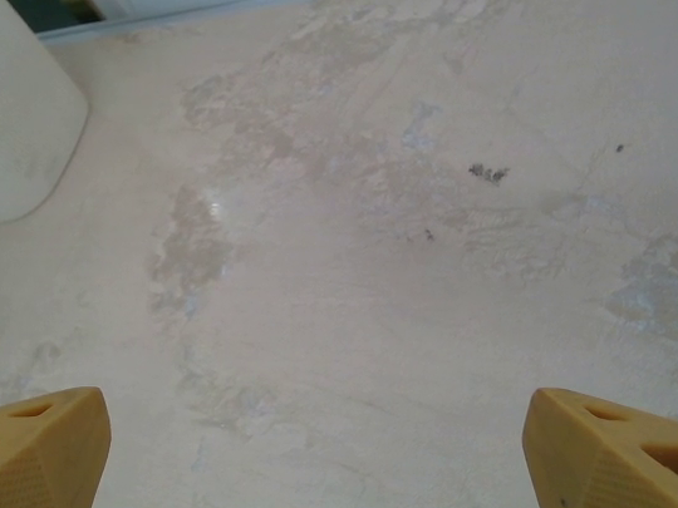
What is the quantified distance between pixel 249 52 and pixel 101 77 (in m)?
0.22

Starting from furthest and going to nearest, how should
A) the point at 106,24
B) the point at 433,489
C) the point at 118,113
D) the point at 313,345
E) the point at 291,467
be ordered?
1. the point at 106,24
2. the point at 118,113
3. the point at 313,345
4. the point at 291,467
5. the point at 433,489

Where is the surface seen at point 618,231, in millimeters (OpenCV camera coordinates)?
(202, -17, 367)

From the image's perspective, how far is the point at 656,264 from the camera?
35.1cm

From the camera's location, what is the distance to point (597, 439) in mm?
75

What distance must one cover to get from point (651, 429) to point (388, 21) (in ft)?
1.75

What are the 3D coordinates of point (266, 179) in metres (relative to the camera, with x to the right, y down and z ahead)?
(-0.071, -0.072, 0.476)

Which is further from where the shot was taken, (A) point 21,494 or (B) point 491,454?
(B) point 491,454

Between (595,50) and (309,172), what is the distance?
278mm

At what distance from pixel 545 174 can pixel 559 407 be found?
35.3 cm

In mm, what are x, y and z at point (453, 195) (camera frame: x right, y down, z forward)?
(95, -49, 415)

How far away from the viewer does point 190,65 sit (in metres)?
0.59

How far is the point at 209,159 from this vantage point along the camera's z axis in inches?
20.02

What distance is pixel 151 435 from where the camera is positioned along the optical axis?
38.9cm

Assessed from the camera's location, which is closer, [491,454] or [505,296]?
[491,454]

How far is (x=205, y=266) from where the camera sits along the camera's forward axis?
17.64 inches

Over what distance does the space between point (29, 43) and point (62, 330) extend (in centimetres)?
31.7

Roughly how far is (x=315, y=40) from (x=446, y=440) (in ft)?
1.43

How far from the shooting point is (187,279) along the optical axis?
1.468 ft

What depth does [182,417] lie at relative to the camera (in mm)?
389

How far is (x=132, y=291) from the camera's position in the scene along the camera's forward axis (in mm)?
457

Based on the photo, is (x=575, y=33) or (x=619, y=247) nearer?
(x=619, y=247)

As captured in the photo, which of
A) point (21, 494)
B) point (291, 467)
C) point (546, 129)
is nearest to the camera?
point (21, 494)
